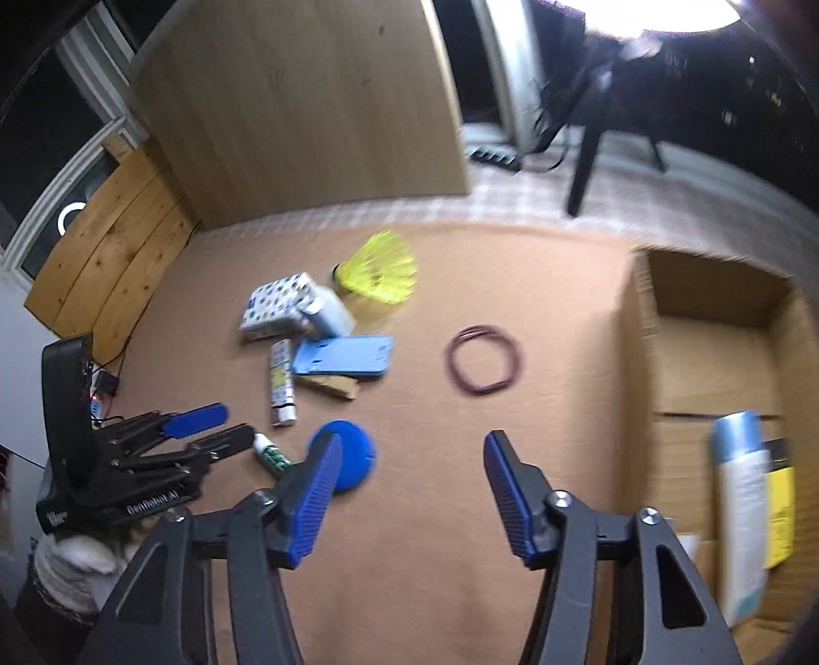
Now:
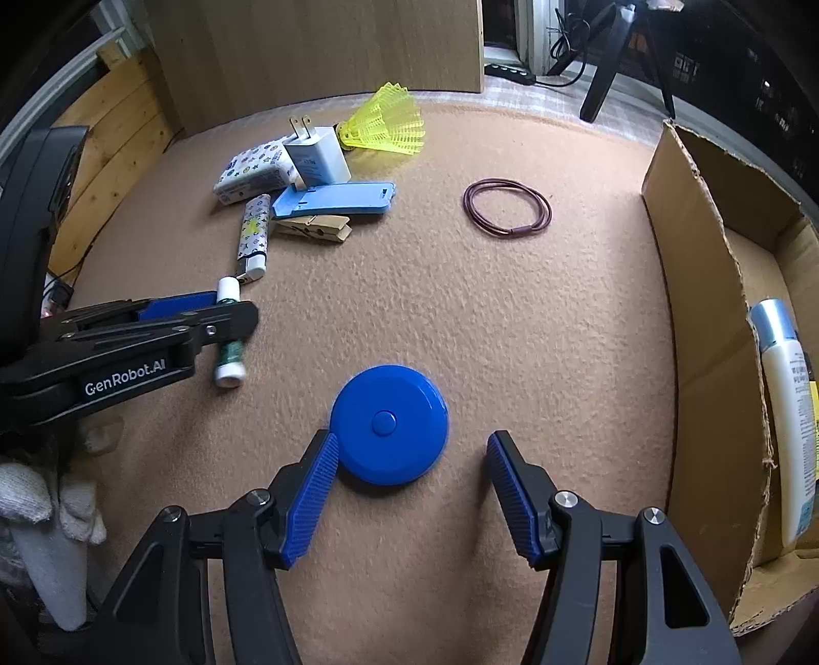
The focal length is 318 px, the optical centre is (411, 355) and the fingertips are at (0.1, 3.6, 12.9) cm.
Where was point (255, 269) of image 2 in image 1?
[287, 420]
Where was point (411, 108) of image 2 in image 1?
[400, 247]
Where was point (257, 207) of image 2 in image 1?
[281, 354]
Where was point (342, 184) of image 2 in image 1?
[347, 338]
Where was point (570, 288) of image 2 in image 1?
[532, 438]
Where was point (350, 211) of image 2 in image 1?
[355, 373]
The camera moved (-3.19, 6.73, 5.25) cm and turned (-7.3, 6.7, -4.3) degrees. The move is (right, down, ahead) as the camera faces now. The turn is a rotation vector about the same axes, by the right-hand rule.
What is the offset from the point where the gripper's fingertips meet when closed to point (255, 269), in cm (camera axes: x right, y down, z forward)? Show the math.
Match in image 1: (287, 420)
Lens distortion: too large to triangulate
Estimated depth ≈ 17.8 cm
Right of the camera ≈ -9.8 cm
Down from the camera ≈ -5.4 cm
From the fingertips = (right, down, depth) - fingertips = (-9.8, -5.4, 17.8) - (0.1, 3.6, 12.9) = (-9.9, -9.0, 4.9) cm
Would the fingertips close on that exact spot? no
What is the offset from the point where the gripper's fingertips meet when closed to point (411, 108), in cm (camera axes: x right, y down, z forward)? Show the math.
Match in image 1: (400, 247)
Lens distortion: too large to triangulate
Estimated depth ≈ 19.8 cm
Right of the camera ≈ 0.0 cm
Down from the camera ≈ -19.8 cm
From the fingertips = (right, down, depth) - fingertips = (0.0, -19.8, 19.8) - (0.1, 3.6, 12.9) = (-0.1, -23.4, 6.9) cm
Would the fingertips close on that exact spot? no
